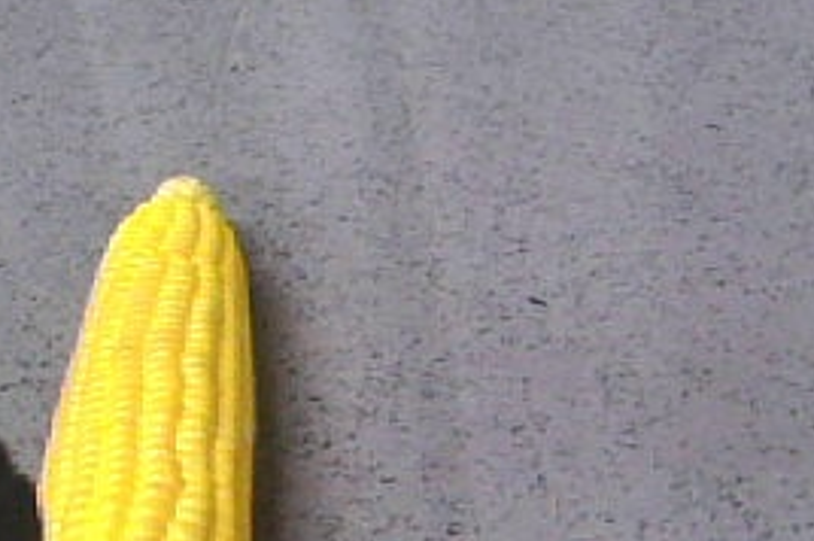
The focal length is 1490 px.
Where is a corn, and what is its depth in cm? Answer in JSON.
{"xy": [156, 448], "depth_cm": 34.3}
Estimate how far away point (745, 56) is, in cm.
54.9
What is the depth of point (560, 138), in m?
0.515
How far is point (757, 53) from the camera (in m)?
0.550
